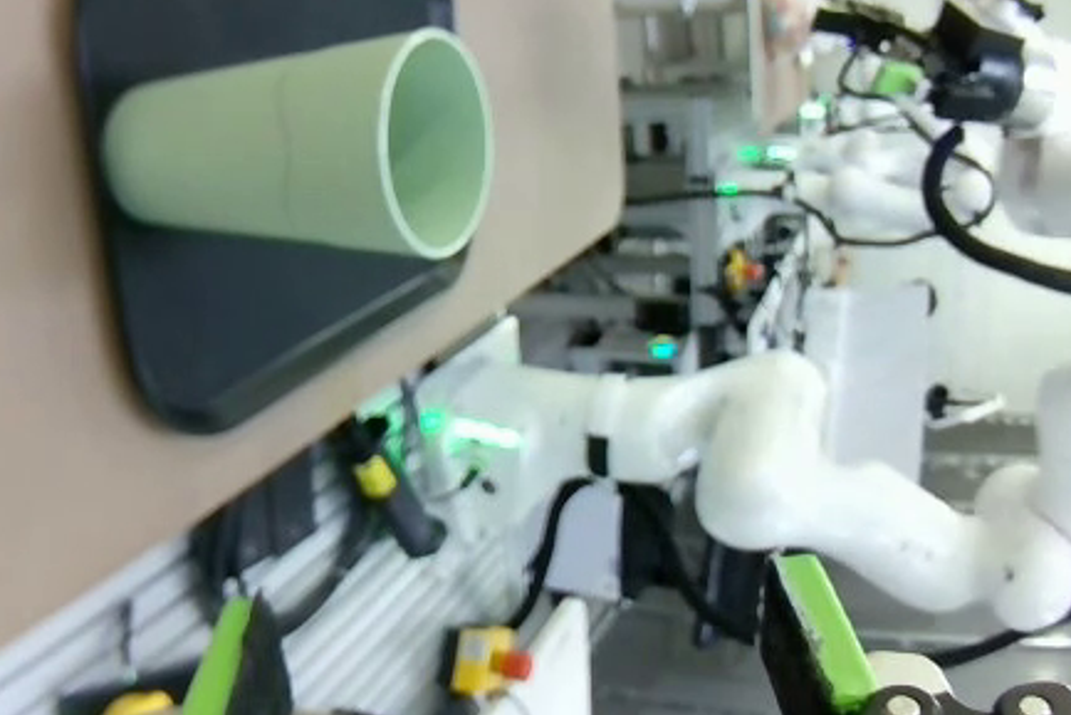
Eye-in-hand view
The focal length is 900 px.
Tell me the distance from the camera to the tray cup at (298, 139). Use centimeters. Answer in JSON. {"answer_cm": 32.0}
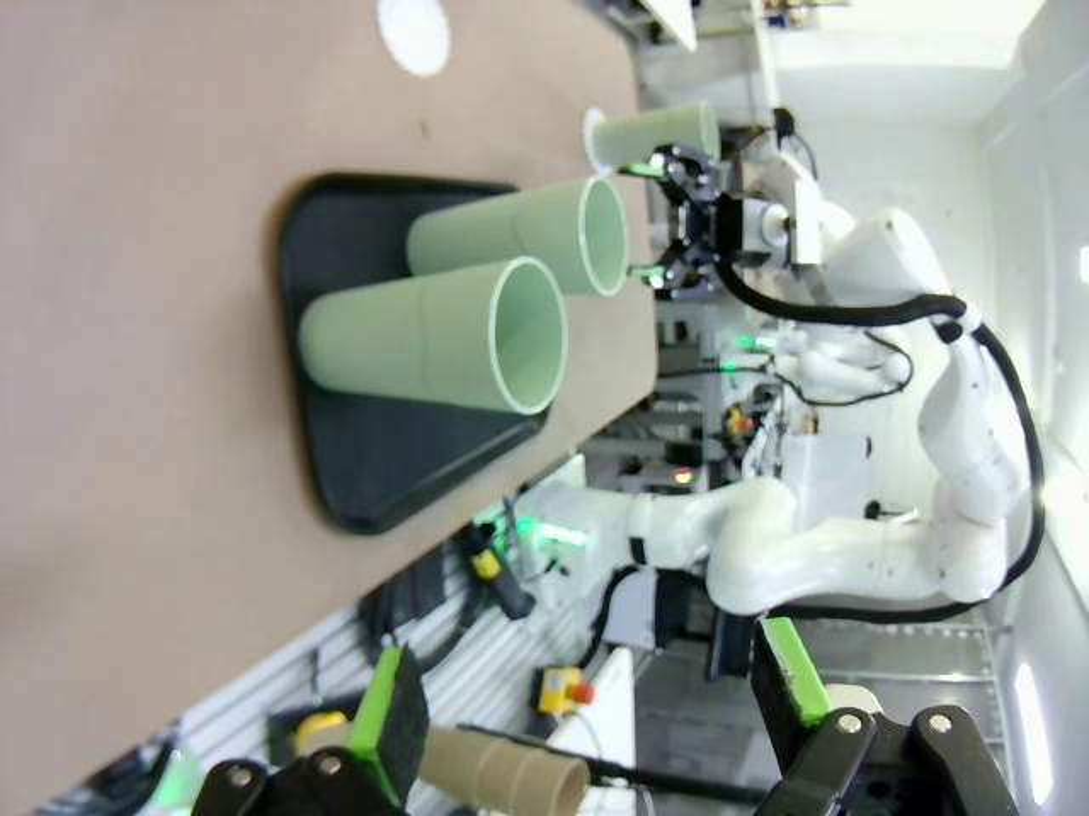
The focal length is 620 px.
Tell me the distance from the camera to the cups at (434, 332). Use centimeters. Answer in JSON. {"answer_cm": 32.0}
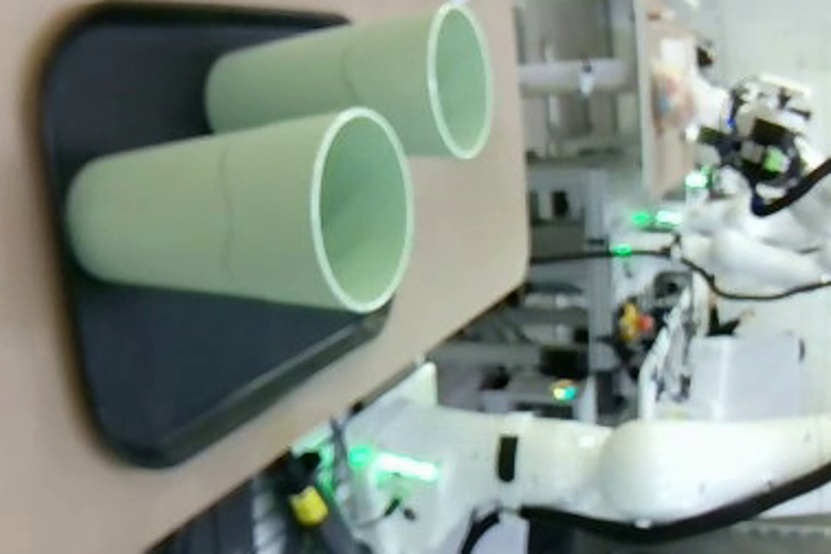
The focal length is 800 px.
Tell me the distance from the camera to the tray cups at (242, 205). Use centimeters. Answer in JSON. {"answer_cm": 32.0}
